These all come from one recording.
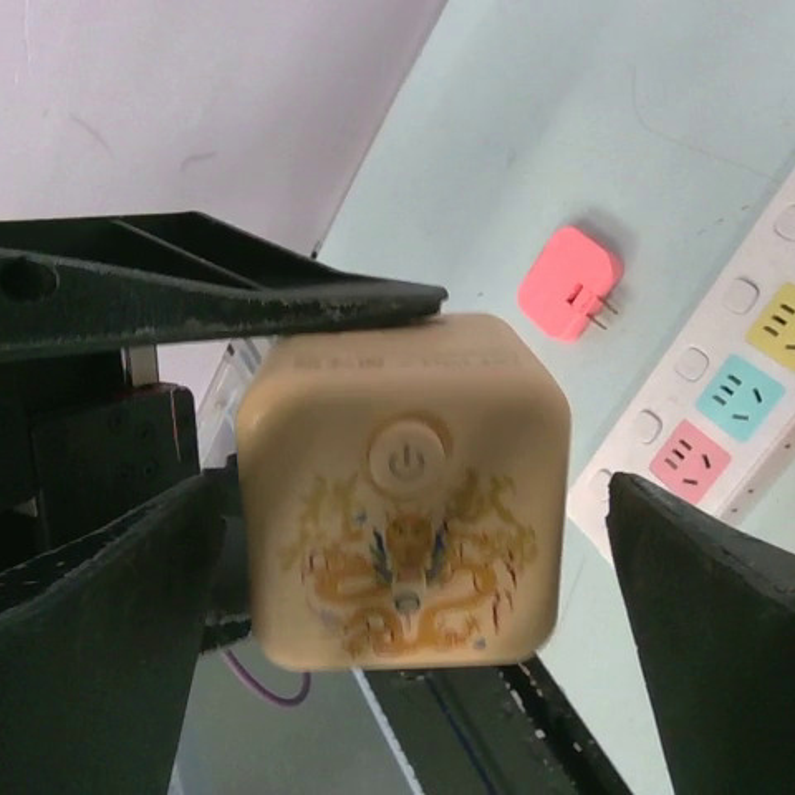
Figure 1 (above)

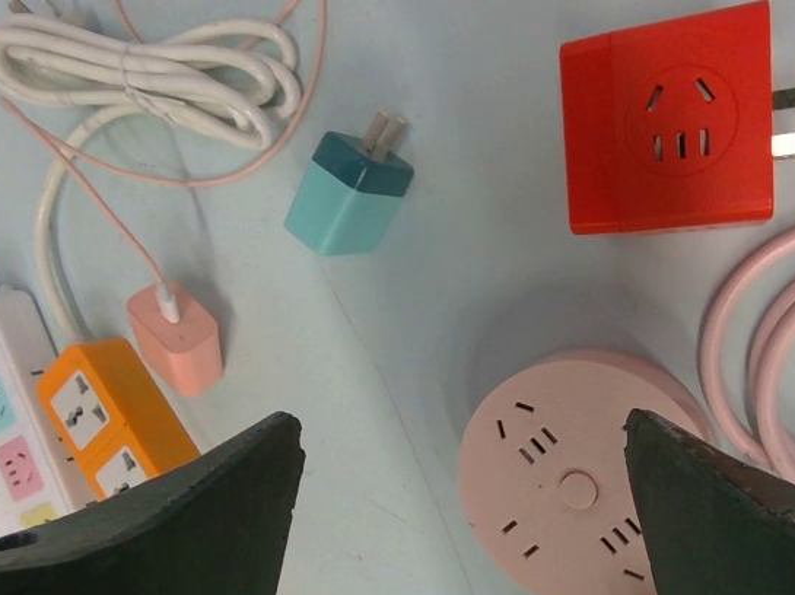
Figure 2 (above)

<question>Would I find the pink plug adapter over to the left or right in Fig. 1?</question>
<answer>right</answer>
